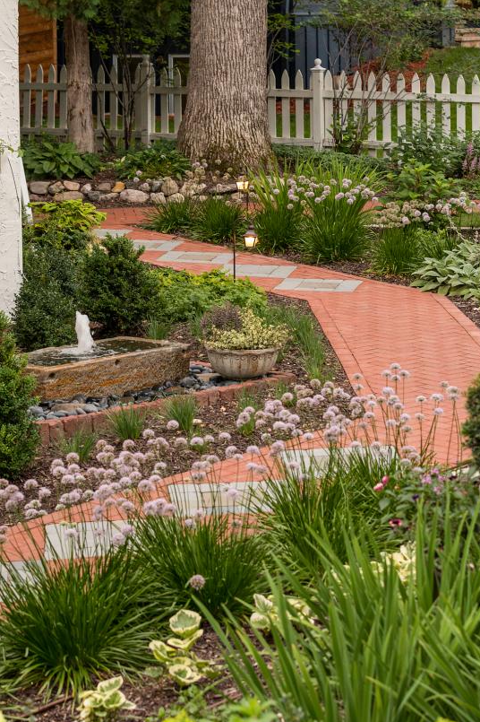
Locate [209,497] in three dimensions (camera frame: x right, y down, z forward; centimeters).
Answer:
(-15, 65, 694)

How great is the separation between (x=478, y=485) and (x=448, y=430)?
9.75ft

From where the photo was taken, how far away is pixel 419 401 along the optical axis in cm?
658

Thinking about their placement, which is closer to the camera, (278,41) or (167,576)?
(167,576)

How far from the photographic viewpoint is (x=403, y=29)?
1915 cm

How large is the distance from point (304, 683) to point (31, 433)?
13.9 feet

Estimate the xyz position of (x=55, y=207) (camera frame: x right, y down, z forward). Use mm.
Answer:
(-1650, -1373, 12888)

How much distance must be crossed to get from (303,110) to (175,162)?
2.38 metres

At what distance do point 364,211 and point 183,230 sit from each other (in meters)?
1.89

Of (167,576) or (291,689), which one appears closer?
(291,689)

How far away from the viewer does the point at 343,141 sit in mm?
18190

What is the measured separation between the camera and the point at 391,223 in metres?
13.6

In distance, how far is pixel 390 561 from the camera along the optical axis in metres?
4.48

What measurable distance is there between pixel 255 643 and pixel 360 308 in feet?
22.0

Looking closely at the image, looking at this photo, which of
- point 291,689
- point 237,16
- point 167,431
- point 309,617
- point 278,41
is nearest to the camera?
point 291,689

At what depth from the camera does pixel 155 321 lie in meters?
10.4

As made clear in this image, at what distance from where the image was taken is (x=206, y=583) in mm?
5213

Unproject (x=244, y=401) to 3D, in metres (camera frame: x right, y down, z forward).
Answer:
(0.03, 0.25, 8.85)

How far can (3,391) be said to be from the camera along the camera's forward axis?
7.85 metres

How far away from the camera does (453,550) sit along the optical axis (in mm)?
4594

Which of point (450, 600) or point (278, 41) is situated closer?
point (450, 600)

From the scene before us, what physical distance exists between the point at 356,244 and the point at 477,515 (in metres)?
8.48

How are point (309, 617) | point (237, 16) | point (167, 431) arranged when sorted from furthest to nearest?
1. point (237, 16)
2. point (167, 431)
3. point (309, 617)
